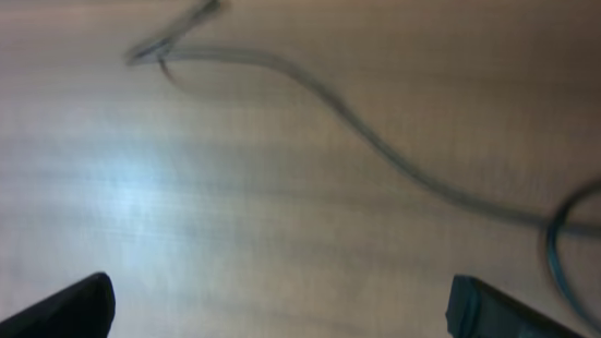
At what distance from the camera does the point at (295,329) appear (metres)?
0.292 m
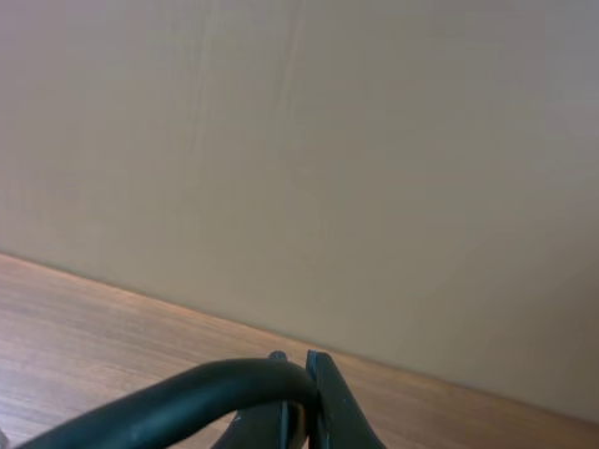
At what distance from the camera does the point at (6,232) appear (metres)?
0.650 m
